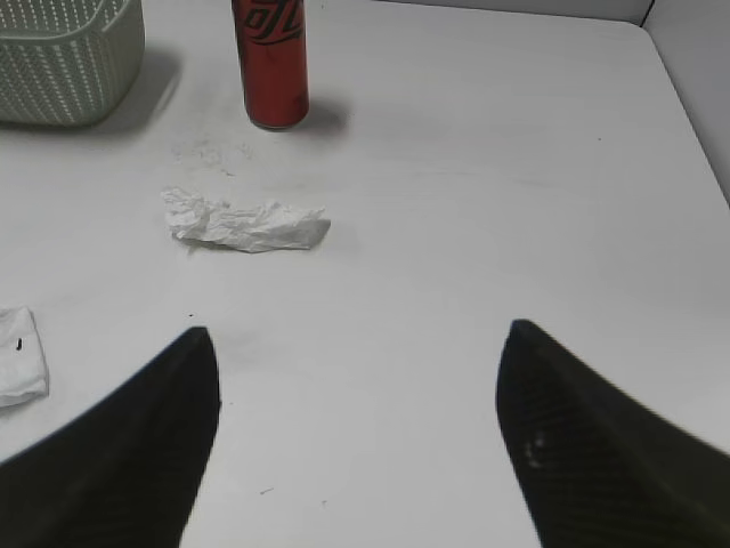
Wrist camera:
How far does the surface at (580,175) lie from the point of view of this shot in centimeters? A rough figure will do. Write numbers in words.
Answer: Forty-six centimetres
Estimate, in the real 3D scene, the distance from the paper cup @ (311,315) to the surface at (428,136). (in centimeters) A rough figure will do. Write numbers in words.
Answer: No paper cup in this image
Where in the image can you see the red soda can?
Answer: (270,59)
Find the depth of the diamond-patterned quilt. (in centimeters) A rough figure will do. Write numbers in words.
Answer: Not visible
